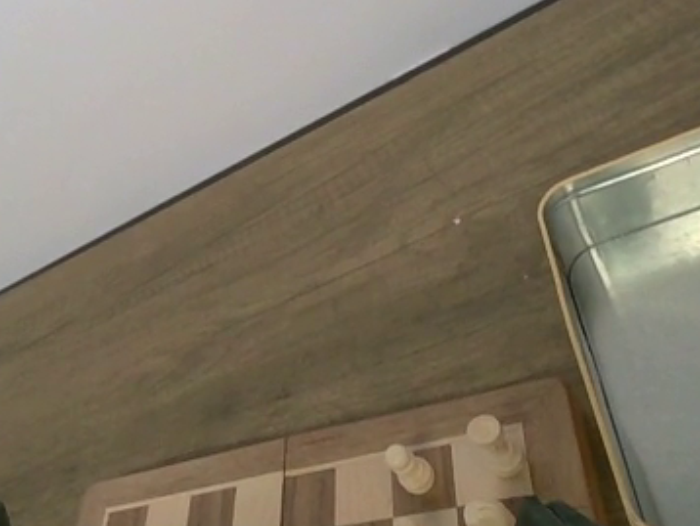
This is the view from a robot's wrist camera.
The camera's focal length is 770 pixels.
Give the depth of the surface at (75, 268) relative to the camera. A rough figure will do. 67 cm
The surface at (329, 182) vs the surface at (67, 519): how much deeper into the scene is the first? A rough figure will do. 9 cm
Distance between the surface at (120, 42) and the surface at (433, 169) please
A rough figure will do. 27 cm
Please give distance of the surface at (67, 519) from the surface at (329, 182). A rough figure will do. 30 cm
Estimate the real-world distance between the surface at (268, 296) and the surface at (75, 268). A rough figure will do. 24 cm
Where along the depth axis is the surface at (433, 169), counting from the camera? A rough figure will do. 53 cm
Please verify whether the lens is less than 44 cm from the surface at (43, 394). no
